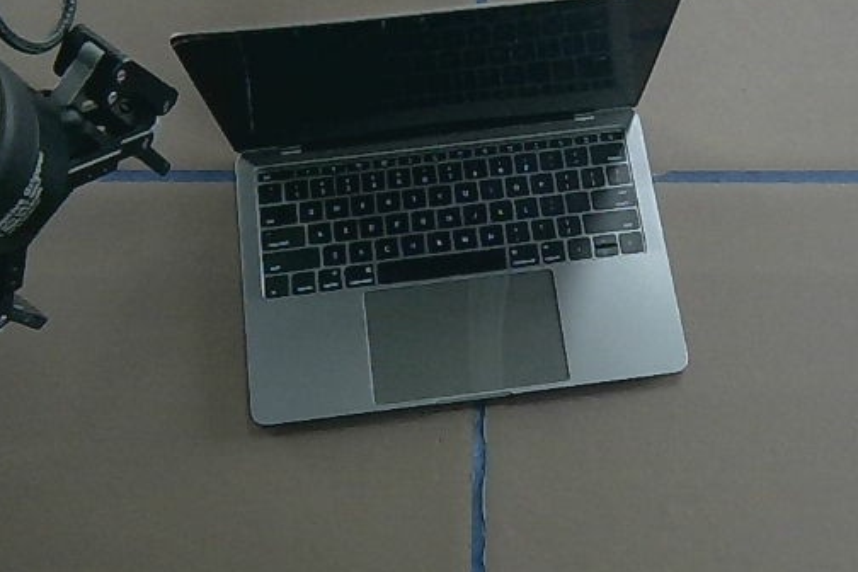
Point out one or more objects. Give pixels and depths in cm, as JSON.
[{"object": "grey laptop", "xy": [344, 137], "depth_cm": 89.5}]
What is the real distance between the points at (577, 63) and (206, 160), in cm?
29.0
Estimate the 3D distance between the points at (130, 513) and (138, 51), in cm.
36.5
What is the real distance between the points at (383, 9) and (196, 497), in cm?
40.2
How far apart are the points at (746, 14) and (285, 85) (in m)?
0.368
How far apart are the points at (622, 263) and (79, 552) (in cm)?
42.2
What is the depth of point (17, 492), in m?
0.813
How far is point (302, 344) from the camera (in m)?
0.839
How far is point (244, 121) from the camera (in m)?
0.895
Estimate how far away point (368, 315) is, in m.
0.850
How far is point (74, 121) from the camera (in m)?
0.475
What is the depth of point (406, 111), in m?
0.898
